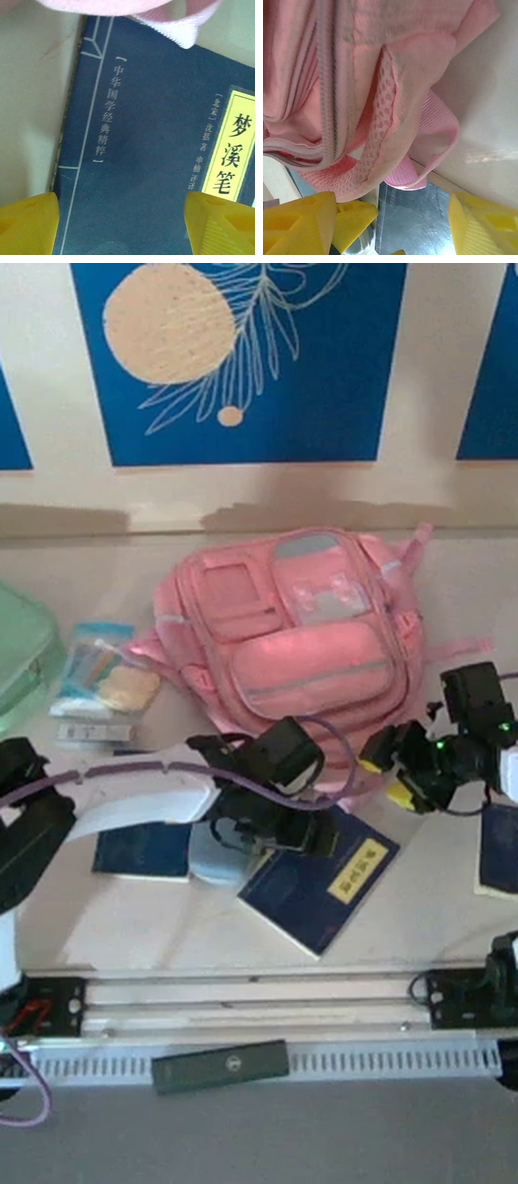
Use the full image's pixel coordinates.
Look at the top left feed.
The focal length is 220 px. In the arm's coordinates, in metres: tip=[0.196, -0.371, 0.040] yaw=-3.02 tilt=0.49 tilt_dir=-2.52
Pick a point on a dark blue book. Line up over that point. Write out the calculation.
Dark blue book: pixel (161, 135)
Going straight down, the gripper lands at: (110, 189)
Offset right in the picture ~ 0.028 m
Offset up in the picture ~ 0.025 m
Picture right, in the arm's axes = (cos(yaw), sin(yaw)) = (cos(-3.02), sin(-3.02)) = (-0.993, -0.121)
Picture up, in the arm's axes = (-sin(yaw), cos(yaw)) = (0.121, -0.993)
Move = offset right * picture right + offset up * picture up = 0.028 * (-0.993, -0.121) + 0.025 * (0.121, -0.993) = (-0.025, -0.028) m
Goal = tip + move = (0.196, -0.371) + (-0.025, -0.028) = (0.171, -0.399) m
Length of the move = sqrt((-0.025)**2 + (-0.028)**2) = 0.038 m
Lined up before the move (within 0.02 m)? 0.038 >= 0.02, so no
